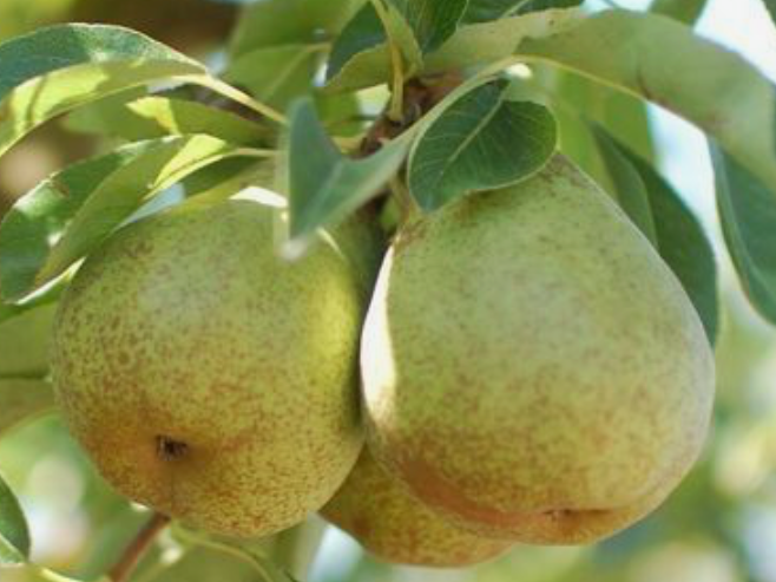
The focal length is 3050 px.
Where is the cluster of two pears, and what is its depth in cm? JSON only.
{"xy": [399, 364], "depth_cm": 58.1}
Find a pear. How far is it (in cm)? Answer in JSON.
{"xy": [534, 364], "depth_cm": 57.4}
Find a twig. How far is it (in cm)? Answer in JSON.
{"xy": [127, 563], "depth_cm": 67.9}
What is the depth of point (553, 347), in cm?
57.6
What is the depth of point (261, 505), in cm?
60.5
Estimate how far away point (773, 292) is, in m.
0.674
